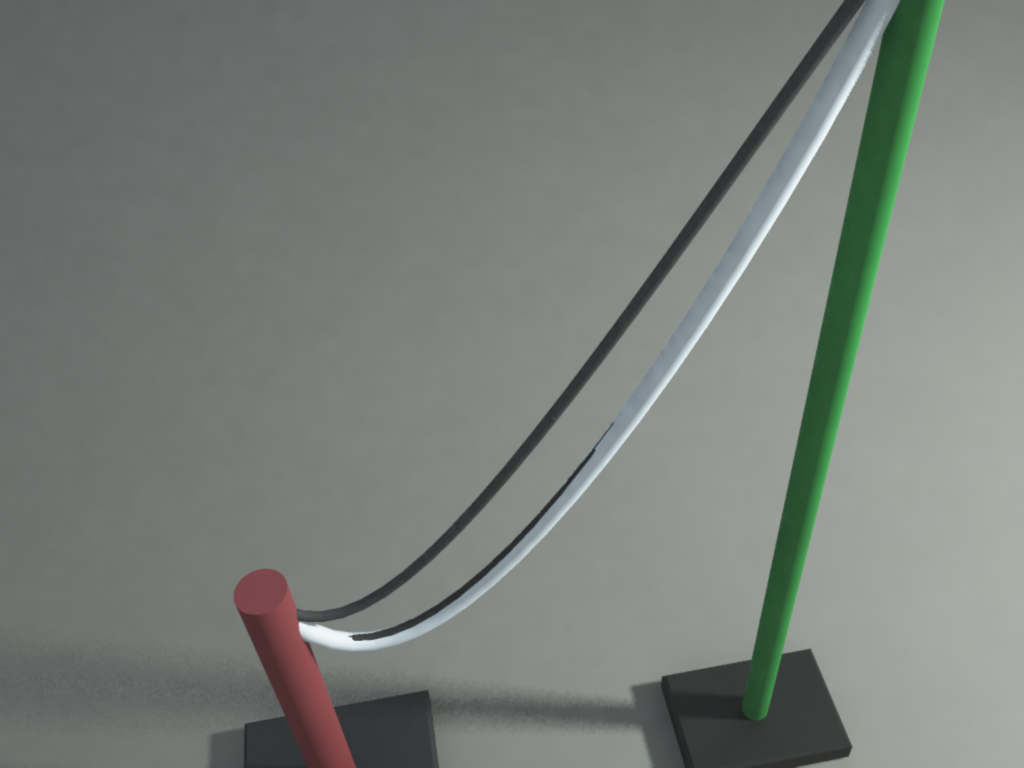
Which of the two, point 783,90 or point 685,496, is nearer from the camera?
point 783,90

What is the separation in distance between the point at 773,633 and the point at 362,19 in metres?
0.878

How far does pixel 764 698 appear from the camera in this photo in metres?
0.505

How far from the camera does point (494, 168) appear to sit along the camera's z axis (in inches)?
35.72

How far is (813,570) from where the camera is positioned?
0.599m

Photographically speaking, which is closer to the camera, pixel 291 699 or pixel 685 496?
pixel 291 699

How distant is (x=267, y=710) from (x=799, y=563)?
300mm

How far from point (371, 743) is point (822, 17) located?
0.872m

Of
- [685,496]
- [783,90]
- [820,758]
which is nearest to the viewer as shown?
[783,90]

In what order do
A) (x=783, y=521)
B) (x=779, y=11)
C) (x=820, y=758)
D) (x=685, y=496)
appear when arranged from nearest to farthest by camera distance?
(x=783, y=521) → (x=820, y=758) → (x=685, y=496) → (x=779, y=11)

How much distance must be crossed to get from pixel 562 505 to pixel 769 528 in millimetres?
284

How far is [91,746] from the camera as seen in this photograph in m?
0.548

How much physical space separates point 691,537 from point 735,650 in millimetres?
78

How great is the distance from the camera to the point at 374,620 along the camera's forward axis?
0.592 metres

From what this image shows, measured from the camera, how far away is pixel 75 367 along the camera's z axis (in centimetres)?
75.7

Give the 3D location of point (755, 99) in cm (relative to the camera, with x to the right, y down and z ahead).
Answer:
(22.6, -26.5, 96.3)

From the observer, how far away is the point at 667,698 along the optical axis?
0.537 m

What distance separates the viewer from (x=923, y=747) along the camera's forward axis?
0.522 metres

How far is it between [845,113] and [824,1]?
0.731 feet

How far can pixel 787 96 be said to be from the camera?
27.2 cm

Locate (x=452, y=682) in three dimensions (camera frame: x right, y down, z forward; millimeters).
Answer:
(-32, 162, 562)

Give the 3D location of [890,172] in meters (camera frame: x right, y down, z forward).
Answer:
(0.106, -0.059, 0.290)
